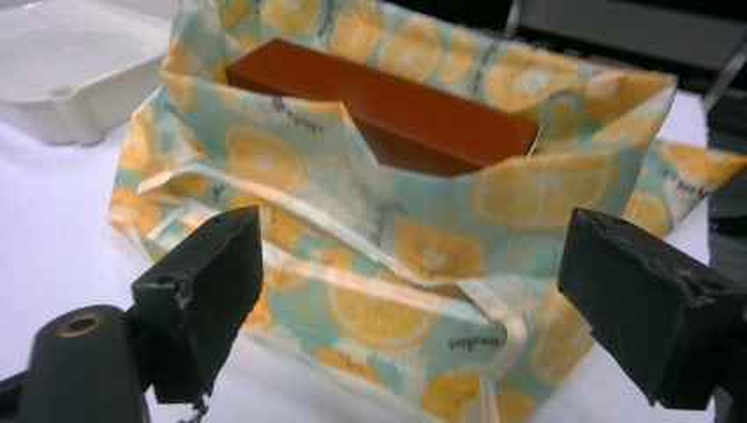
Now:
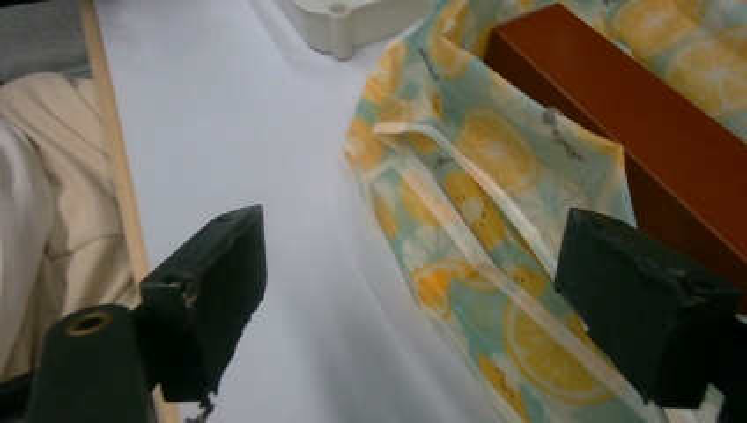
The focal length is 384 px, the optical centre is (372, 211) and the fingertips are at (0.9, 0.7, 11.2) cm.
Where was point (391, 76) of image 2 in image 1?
[147, 139]
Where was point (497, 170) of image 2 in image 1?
[272, 178]
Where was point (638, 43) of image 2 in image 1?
[353, 54]
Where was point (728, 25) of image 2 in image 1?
[398, 23]
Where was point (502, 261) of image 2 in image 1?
[307, 252]
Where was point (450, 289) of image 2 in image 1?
[268, 304]
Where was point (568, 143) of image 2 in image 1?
[303, 119]
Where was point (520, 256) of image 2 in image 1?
[321, 241]
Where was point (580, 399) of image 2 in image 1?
[418, 336]
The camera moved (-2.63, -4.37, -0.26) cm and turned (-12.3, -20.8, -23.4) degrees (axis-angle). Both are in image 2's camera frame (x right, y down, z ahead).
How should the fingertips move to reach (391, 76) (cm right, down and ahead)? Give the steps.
Match in image 1: (147, 139)
Lens distortion: small
Without the rotation = (147, 139) rotated by (12.3, 20.8, 23.4) degrees = (353, 9)
Shift in y = 9 - 76 = -67 px
Pixels from centre = 9 - 211 = -202 px
Depth = (focal length × move down - pixels from centre × move ahead) / shift = (384 × (-4.37) - (-202) × (-0.26)) / (-67) = (-1678.08 - 52.52) / (-67) = -1730.6 / (-67) = 25.8 cm
Right of the camera = (x - centre x) × depth / focal length = (391 - 372) × 25.8 / 384 = 1.3 cm
Down from the camera = (y - centre y) × depth / focal length = (76 - 211) × 25.8 / 384 = -9.1 cm
From the fingertips = (right, down, depth) - fingertips = (1.3, -9.1, 25.8) - (0.9, 0.7, 11.2) = (0.4, -9.8, 14.6) cm
Would the fingertips close on that exact spot? no
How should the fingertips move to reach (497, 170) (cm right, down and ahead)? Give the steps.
Match in image 1: (272, 178)
Lens distortion: small
Without the rotation = (272, 178) rotated by (12.3, 20.8, 23.4) degrees = (448, 85)
Shift in y = 85 - 170 = -85 px
Pixels from centre = 85 - 211 = -126 px
Depth = (focal length × move down - pixels from centre × move ahead) / shift = (384 × (-4.37) - (-126) × (-0.26)) / (-85) = (-1678.08 - 32.76) / (-85) = -1710.84 / (-85) = 20.1 cm
Right of the camera = (x - centre x) × depth / focal length = (497 - 372) × 20.1 / 384 = 6.5 cm
Down from the camera = (y - centre y) × depth / focal length = (170 - 211) × 20.1 / 384 = -2.1 cm
From the fingertips = (right, down, depth) - fingertips = (6.5, -2.1, 20.1) - (0.9, 0.7, 11.2) = (5.6, -2.8, 8.9) cm
Would the fingertips close on that exact spot? no
